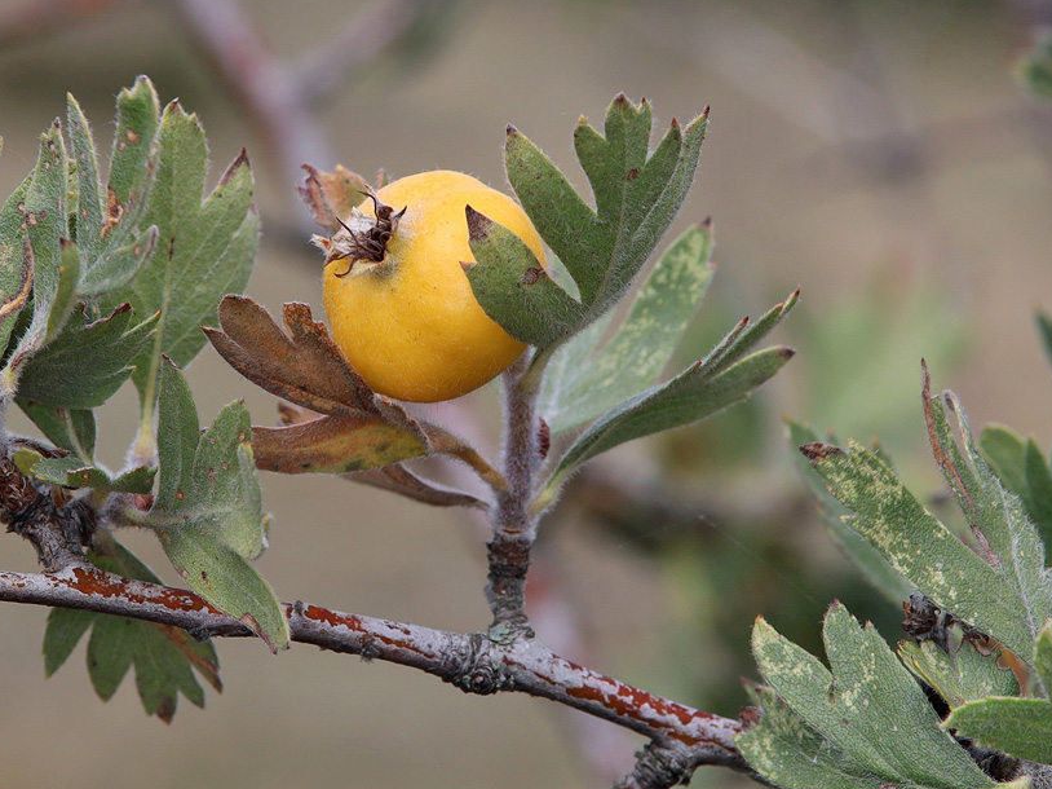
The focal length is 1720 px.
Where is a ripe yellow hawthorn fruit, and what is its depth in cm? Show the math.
Pixel: (418, 289)
Opposite edges: (409, 400), (427, 171)
Span in pixels = √((427 − 409)² + (400 − 171)²) = 230 px
Actual span ≈ 1.9 cm
Depth = focal length × actual span ÷ span in pixels = 1720 × 1.9 ÷ 230 = 14.2 cm
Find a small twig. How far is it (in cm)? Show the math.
Pixel: (513, 508)
Opposite edges: (507, 637), (525, 353)
Span in pixels = √((525 − 507)² + (637 − 353)²) = 285 px
Actual span ≈ 2.6 cm
Depth = focal length × actual span ÷ span in pixels = 1720 × 2.6 ÷ 285 = 15.7 cm
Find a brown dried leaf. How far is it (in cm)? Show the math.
Pixel: (297, 364)
Opposite edges: (219, 313), (424, 440)
Span in pixels = √((424 − 219)² + (440 − 313)²) = 241 px
Actual span ≈ 2.0 cm
Depth = focal length × actual span ÷ span in pixels = 1720 × 2.0 ÷ 241 = 14.3 cm
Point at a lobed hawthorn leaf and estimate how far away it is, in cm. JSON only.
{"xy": [854, 758], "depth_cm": 13.6}
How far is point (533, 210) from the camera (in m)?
0.137
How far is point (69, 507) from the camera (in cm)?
14.8
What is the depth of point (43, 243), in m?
0.140
